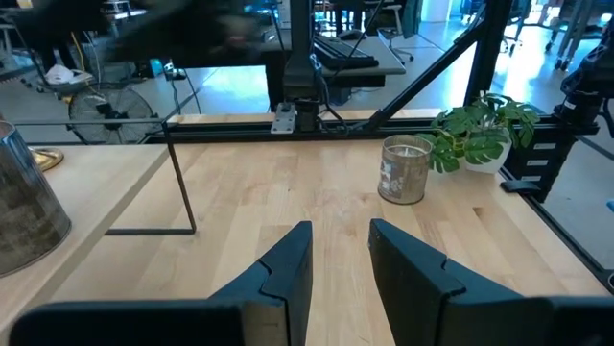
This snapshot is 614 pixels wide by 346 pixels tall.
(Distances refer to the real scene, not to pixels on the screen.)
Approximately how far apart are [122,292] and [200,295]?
0.325 ft

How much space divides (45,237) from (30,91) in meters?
4.871

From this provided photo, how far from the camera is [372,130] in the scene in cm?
70.9

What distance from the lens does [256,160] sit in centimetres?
64.3

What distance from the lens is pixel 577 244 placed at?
0.414 m

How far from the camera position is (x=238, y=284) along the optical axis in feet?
0.208

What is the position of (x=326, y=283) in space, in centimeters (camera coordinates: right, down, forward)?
(2.1, 13.0, 37.9)

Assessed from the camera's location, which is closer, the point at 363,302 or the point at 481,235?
the point at 363,302

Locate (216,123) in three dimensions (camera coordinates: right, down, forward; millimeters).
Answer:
(-233, -131, 775)

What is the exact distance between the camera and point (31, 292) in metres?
0.203

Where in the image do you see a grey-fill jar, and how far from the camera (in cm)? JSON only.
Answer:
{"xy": [403, 170], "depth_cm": 47.2}

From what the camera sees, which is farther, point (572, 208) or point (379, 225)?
point (572, 208)

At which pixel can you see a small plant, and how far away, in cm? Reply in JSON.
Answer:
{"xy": [477, 127], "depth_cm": 53.8}

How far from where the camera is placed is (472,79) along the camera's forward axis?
0.633 metres

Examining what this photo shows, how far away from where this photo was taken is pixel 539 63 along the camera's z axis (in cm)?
386.6

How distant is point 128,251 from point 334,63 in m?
0.775

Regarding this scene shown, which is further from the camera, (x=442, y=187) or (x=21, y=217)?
(x=442, y=187)

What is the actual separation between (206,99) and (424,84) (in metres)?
2.788

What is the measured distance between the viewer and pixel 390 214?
0.483 meters
